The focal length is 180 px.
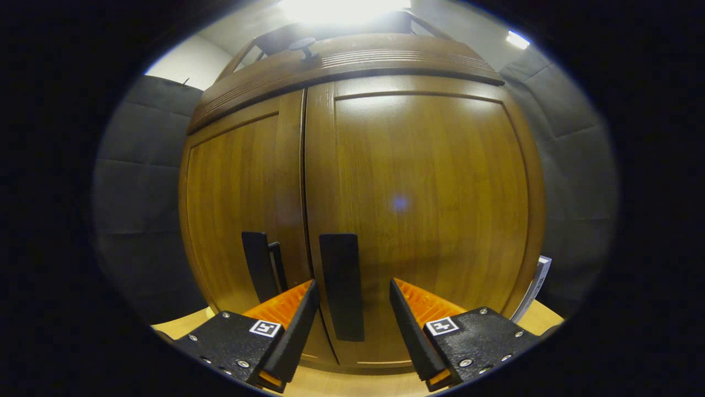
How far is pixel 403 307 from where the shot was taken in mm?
95

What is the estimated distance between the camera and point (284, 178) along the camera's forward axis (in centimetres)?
16.9

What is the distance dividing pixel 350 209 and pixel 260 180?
10.6 cm

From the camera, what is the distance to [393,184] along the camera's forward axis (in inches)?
6.04

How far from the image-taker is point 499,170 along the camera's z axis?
5.24 inches

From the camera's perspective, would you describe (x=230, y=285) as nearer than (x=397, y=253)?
No

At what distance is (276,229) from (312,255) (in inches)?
1.91

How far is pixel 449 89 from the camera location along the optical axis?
5.43 inches

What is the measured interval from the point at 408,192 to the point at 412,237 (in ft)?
0.15

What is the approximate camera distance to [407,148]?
5.92 inches

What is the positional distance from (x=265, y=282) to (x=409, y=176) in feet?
0.56

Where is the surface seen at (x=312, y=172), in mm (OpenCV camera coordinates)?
(-40, -33, 165)

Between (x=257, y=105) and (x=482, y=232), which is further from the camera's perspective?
(x=257, y=105)

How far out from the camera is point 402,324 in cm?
8.6

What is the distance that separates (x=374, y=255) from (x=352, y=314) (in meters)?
0.07

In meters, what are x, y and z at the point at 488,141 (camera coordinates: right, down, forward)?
(0.140, -0.072, 0.133)

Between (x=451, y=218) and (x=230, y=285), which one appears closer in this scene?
(x=451, y=218)

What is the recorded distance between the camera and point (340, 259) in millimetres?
133

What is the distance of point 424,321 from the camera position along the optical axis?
0.07 meters

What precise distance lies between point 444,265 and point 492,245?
60 millimetres

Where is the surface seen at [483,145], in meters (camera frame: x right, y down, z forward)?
(0.131, -0.065, 0.135)
